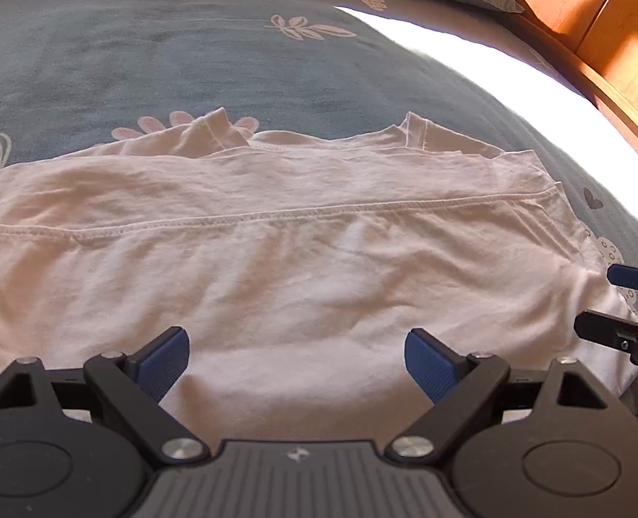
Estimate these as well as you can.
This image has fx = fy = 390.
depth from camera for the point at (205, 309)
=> 6.8 inches.
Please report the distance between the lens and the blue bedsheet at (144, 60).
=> 11.6 inches.
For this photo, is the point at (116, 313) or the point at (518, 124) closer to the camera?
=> The point at (116, 313).
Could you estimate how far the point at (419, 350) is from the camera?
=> 5.2 inches.
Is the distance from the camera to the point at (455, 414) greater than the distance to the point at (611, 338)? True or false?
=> False.
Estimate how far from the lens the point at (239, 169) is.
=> 9.1 inches.
